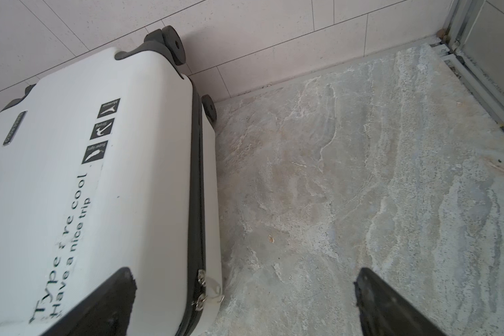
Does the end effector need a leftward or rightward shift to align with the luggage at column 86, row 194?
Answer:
left
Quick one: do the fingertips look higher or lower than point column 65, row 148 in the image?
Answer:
lower
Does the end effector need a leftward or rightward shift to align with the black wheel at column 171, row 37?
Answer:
left
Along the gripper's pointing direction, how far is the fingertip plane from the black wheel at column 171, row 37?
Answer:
approximately 14.0 in
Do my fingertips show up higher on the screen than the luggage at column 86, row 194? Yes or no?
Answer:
no
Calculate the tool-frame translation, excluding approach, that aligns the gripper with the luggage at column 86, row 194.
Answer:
left: 5.5 in / down: 1.6 in
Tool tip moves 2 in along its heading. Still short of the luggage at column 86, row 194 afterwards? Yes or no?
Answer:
yes
